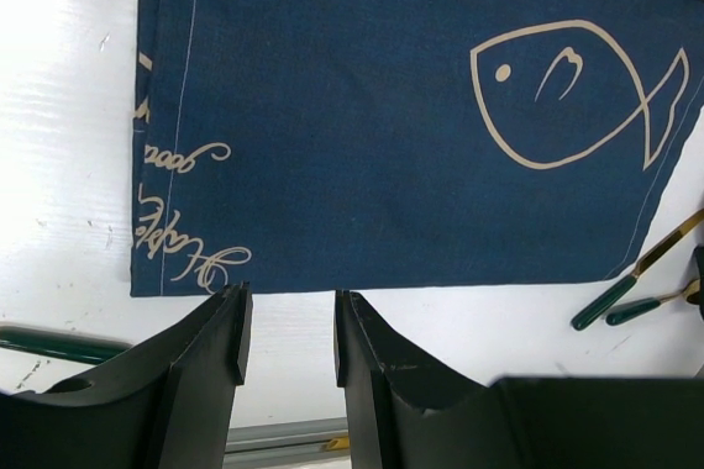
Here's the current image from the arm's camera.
The sideways correction needed to align the end effector with the green-handled gold knife near [74, 348] is 140 millimetres to the left.
With the gripper as reference, the cloth near [378, 116] sits to the right.
In the pointing direction, the distance still to close between the jaws and the cloth near [378, 116] is 178 millimetres.
